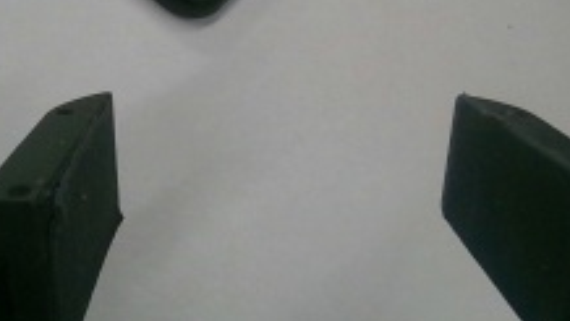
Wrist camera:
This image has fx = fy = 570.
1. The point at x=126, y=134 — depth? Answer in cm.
15cm
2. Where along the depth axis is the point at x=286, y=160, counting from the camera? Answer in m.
0.17m
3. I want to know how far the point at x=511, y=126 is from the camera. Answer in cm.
9cm
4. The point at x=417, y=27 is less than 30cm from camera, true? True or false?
true
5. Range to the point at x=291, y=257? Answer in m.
0.16m
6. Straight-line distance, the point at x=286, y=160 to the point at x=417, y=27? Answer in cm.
9cm
